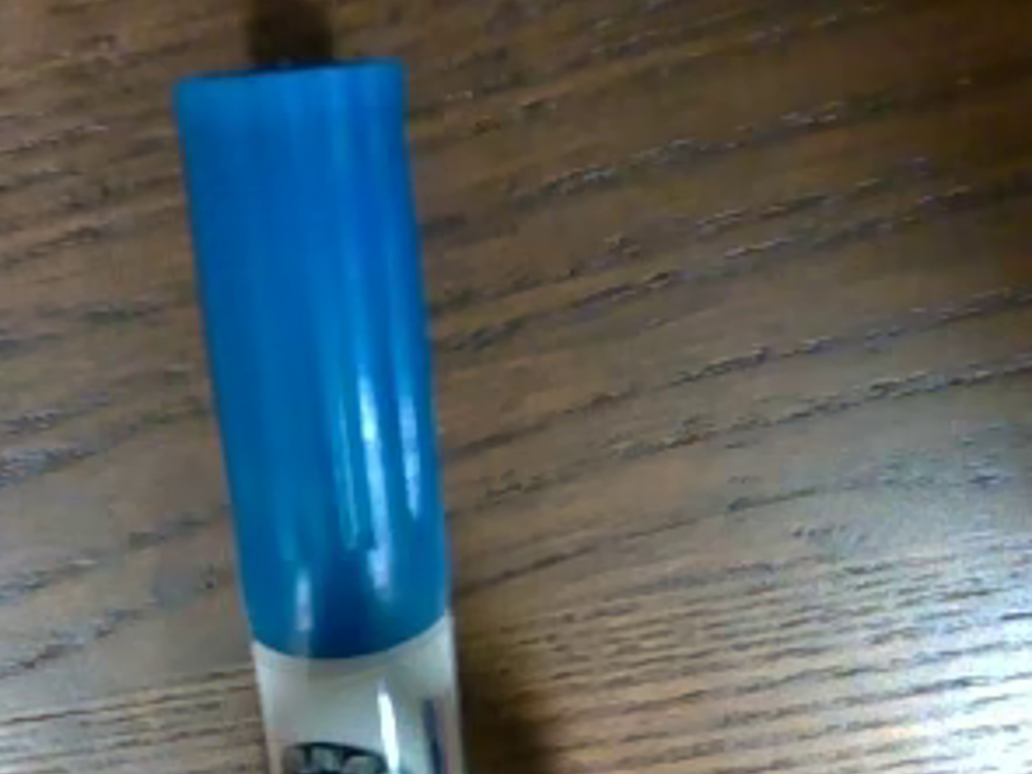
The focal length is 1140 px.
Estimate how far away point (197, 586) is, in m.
0.09
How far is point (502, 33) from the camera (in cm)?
7.8
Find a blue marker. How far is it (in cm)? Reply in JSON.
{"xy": [292, 131], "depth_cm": 6.7}
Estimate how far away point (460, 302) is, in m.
0.08
